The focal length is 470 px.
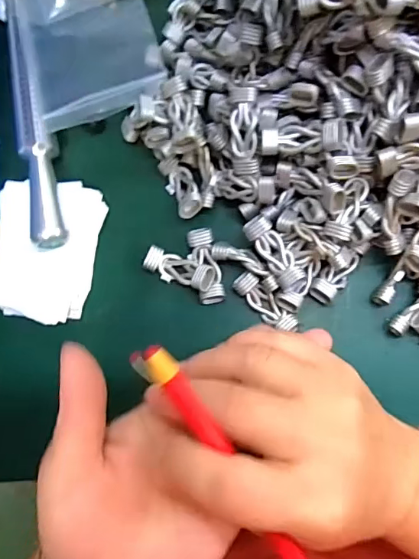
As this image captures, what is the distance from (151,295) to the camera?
28.9cm

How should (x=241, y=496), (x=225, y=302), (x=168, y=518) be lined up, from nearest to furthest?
(x=241, y=496)
(x=168, y=518)
(x=225, y=302)

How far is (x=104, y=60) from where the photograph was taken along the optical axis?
0.318m

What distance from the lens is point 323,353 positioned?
20.7 centimetres

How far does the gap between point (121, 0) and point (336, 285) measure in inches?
9.25

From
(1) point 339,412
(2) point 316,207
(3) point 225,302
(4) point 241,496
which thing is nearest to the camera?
(4) point 241,496

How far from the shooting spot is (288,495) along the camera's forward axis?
16.4cm

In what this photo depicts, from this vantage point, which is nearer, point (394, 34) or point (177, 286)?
point (394, 34)

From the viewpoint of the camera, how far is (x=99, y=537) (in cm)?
19.6

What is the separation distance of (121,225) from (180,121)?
0.243ft

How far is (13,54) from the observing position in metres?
0.305

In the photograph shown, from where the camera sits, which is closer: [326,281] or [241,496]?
[241,496]

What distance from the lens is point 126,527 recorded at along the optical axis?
20.0 cm

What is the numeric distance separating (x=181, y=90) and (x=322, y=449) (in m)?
0.207

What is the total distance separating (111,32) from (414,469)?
1.046 feet

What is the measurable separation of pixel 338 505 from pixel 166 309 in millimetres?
155

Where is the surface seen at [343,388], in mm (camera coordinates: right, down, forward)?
(56, 45, 190)

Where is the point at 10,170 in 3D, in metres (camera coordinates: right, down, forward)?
(-0.133, -0.073, 0.319)

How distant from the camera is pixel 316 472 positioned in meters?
0.169

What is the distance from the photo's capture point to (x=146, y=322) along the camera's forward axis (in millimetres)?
291

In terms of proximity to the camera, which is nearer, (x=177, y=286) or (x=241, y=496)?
(x=241, y=496)

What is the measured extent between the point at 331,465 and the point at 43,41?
0.304 meters

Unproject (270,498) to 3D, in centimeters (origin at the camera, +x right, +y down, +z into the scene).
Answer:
(2.1, 7.7, 16.2)
